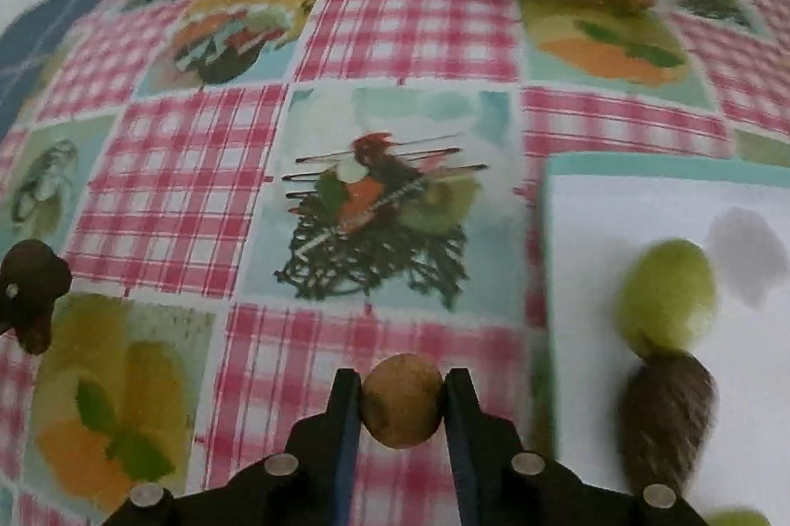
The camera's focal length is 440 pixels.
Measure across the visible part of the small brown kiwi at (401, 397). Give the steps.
Physical span ≈ 2.7 cm
Edge pixels: (401, 353), (401, 449)
Span in pixels = 449 - 353 = 96 px
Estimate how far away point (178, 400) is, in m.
0.169
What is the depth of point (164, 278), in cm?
19.1
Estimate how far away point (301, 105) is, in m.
0.219
